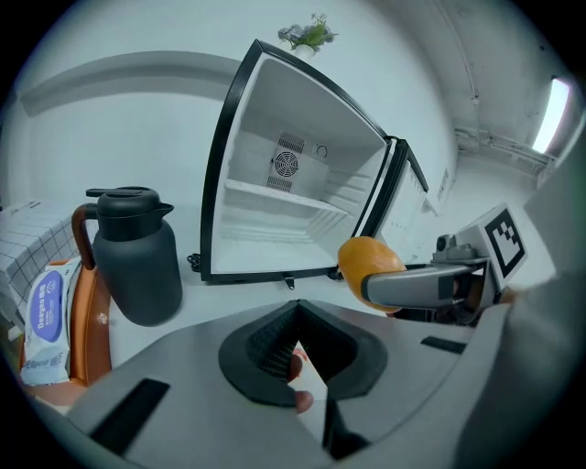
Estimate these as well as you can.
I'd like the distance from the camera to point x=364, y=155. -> 0.373 m.
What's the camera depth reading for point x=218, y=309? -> 0.249 m.
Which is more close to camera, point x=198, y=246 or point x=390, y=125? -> Point x=198, y=246.
